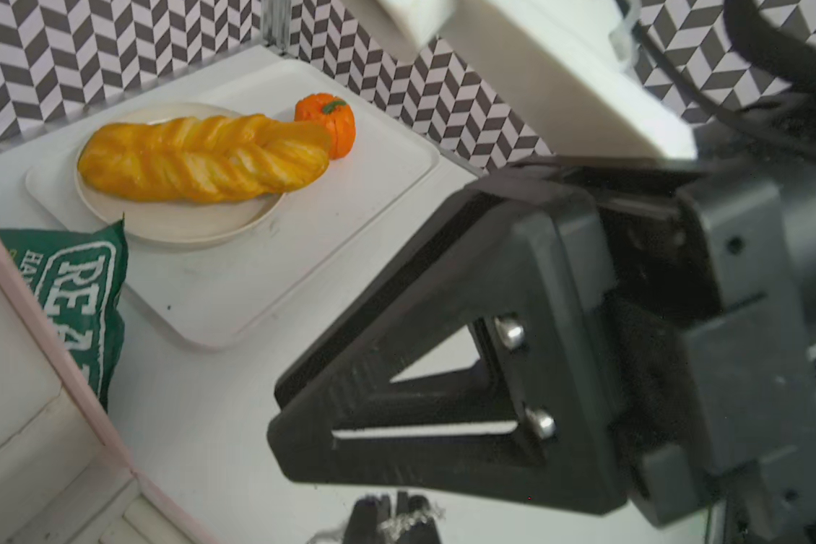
<question>how long is the thing, the braided bread seen at x=219, y=159</question>
<answer>Around 239 mm, longest side.</answer>
<question>Need the closer of the green crisp bag seen at x=70, y=267 and the small orange pumpkin seen at x=320, y=108 to the camera.</question>
<answer>The green crisp bag.</answer>
<question>What depth does the camera see the white tray seen at x=214, y=288 at?</question>
<answer>Maybe 428 mm.</answer>
<question>Looking at the picture, what's the actual width of the braided bread seen at x=219, y=159?</question>
<answer>roughly 84 mm</answer>
